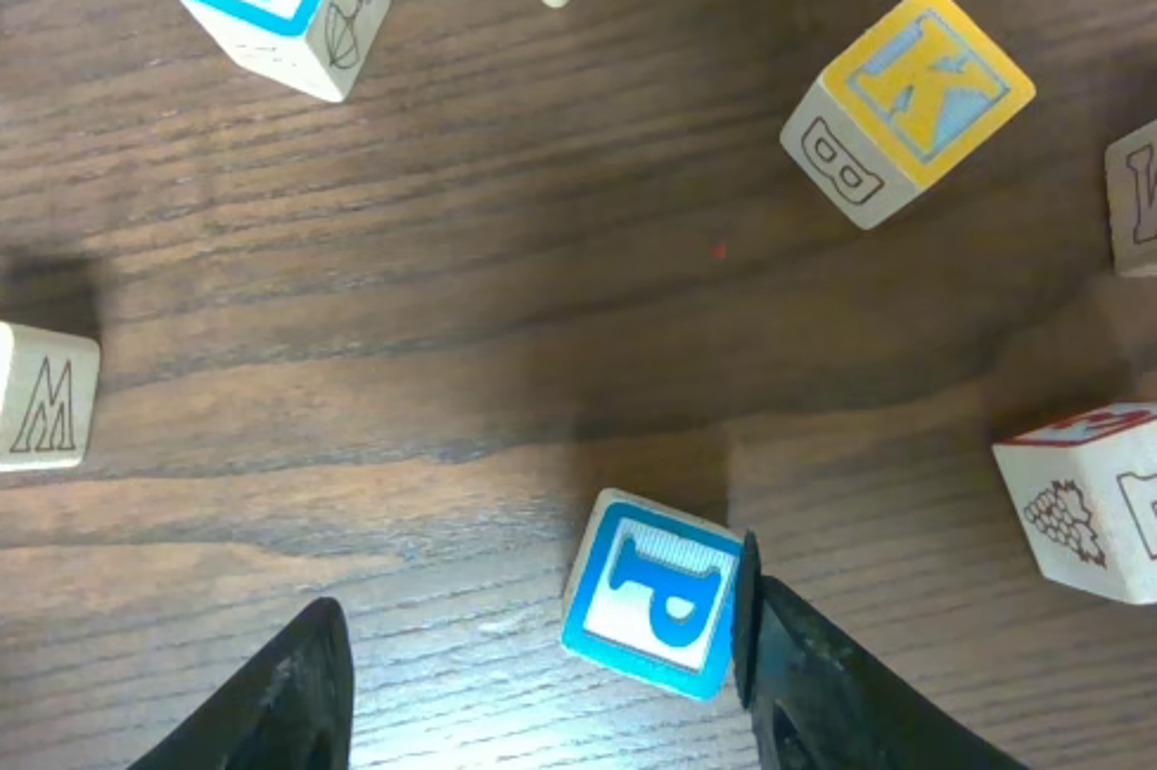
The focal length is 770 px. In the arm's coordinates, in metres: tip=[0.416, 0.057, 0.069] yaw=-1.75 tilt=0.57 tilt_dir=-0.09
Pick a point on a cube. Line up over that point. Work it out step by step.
Cube: at (648, 602)
Where the gripper would land: (548, 582)
Error right in the image ~ 0.019 m
Error up in the image ~ 0.000 m
Image right, in the arm's axes = (cos(yaw), sin(yaw)) = (cos(-1.75), sin(-1.75)) = (-0.178, -0.984)
Image up, in the arm's axes = (-sin(yaw), cos(yaw)) = (0.984, -0.178)
Move = error right * image right + error up * image up = 0.019 * (-0.178, -0.984) + 0.000 * (0.984, -0.178) = (-0.003, -0.019) m
Target = tip + move = (0.416, 0.057) + (-0.003, -0.019) = (0.413, 0.038) m
Distance to move = sqrt((-0.003)**2 + (-0.019)**2) = 0.019 m
Already lined up (within 0.02 m)? 0.019 < 0.02, so yes
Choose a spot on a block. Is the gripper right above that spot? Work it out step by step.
Block: at (1143, 501)
Where the gripper would land: (548, 582)
Error right in the image ~ 0.107 m
Error up in the image ~ 0.018 m
Image right, in the arm's axes = (cos(yaw), sin(yaw)) = (cos(-1.75), sin(-1.75)) = (-0.178, -0.984)
Image up, in the arm's axes = (-sin(yaw), cos(yaw)) = (0.984, -0.178)
Move = error right * image right + error up * image up = 0.107 * (-0.178, -0.984) + 0.018 * (0.984, -0.178) = (-0.001, -0.108) m
Target = tip + move = (0.416, 0.057) + (-0.001, -0.108) = (0.415, -0.051) m
Distance to move = sqrt((-0.001)**2 + (-0.108)**2) = 0.108 m
Lined up (within 0.02 m)? 0.108 >= 0.02, so no
